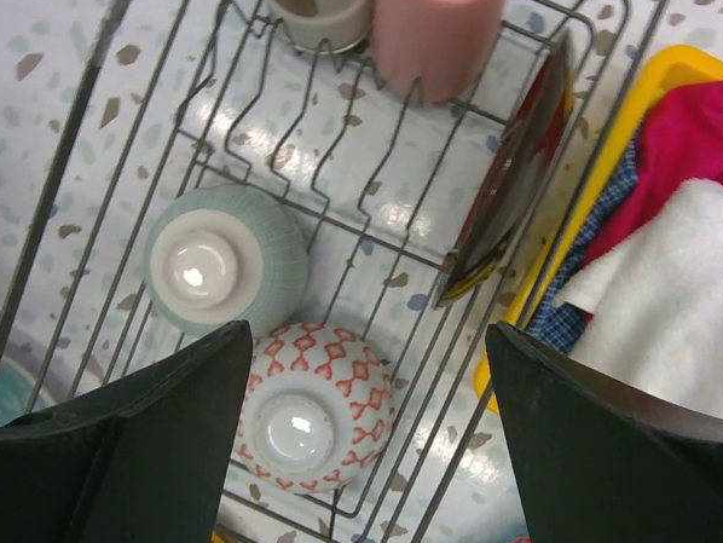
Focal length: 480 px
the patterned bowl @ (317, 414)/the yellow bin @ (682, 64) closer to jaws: patterned bowl
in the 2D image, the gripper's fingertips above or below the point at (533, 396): above
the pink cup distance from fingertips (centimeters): 16.6
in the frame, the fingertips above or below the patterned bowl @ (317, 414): above
